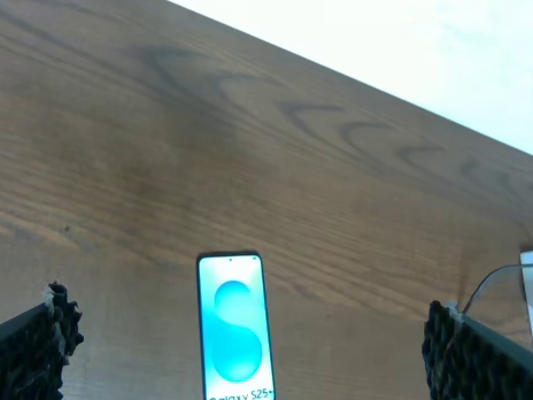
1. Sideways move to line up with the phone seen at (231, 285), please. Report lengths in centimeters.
2.4 centimeters left.
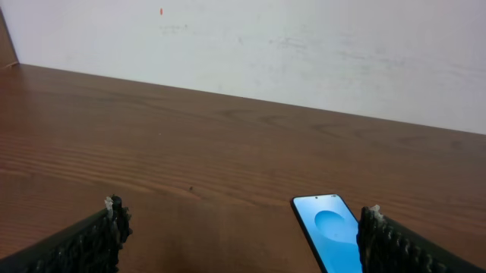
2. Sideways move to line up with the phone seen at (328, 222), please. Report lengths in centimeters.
10.4 centimeters right.
